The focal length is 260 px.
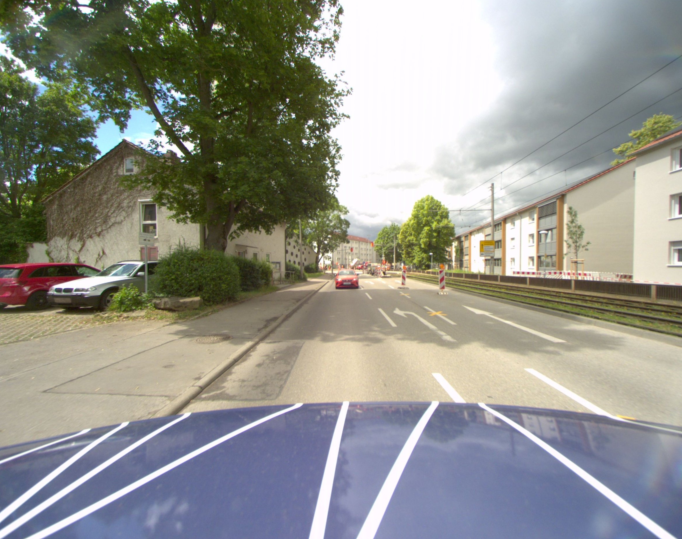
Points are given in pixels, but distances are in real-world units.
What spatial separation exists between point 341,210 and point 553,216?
40090 millimetres

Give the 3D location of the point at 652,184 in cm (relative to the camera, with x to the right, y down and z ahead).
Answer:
(1870, -508, 1545)

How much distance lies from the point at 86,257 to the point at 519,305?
2324 cm

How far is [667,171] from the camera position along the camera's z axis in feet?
48.2

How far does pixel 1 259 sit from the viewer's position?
17.0 m

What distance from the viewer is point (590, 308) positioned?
33.1 ft

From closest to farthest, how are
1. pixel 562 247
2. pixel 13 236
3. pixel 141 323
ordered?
pixel 141 323
pixel 13 236
pixel 562 247

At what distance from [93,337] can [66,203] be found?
15782 millimetres

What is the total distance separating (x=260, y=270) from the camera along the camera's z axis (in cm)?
1647

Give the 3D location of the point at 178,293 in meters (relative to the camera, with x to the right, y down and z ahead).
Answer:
(-5.31, 0.79, 8.79)

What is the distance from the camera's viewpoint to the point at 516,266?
33313 millimetres

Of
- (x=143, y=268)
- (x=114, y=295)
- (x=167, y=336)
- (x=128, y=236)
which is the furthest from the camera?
(x=128, y=236)

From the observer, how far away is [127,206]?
1564 cm

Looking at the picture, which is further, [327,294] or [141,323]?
[327,294]

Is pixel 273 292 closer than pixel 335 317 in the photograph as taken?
No

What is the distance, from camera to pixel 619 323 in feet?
24.1

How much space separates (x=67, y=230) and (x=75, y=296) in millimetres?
12356

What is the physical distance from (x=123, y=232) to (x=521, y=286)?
26702 mm

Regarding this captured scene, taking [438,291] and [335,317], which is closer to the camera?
[335,317]

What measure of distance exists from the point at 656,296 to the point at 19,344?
66.0 ft

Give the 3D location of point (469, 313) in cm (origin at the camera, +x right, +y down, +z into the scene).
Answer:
(436, 150, 881)

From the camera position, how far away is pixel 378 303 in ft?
39.4

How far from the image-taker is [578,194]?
2333 centimetres
